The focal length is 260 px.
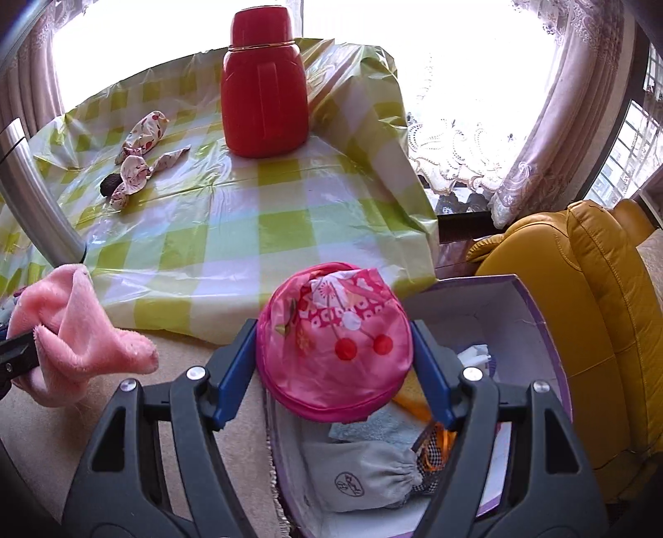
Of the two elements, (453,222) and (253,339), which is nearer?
(253,339)

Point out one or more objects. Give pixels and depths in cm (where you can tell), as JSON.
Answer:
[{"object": "round pink cherry-print pouch", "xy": [336, 339], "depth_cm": 9.7}, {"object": "grey drawstring bag", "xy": [365, 476]}, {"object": "yellow sofa", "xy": [580, 311]}, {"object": "purple-edged white box", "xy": [535, 331], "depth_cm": 23.9}]

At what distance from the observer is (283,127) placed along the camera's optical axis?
0.932 feet

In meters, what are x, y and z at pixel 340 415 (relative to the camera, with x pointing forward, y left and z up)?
(0.088, -0.002, -0.063)

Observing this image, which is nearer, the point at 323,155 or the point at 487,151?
the point at 323,155

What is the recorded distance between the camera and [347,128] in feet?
1.052

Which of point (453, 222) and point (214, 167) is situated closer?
point (214, 167)

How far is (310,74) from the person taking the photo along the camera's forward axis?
39.6cm

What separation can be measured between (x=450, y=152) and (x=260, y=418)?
3.394 feet

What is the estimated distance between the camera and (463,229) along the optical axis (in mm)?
1138

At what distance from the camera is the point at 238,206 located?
0.275m

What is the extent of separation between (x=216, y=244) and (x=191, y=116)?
0.466 meters

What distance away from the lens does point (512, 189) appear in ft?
2.932

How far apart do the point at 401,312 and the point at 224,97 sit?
0.349m

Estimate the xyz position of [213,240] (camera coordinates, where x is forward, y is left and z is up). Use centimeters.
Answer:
(24.2, 12.6, 1.8)

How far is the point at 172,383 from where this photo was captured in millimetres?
65

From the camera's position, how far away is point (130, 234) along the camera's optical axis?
24.3 cm

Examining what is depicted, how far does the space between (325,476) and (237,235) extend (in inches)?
10.51
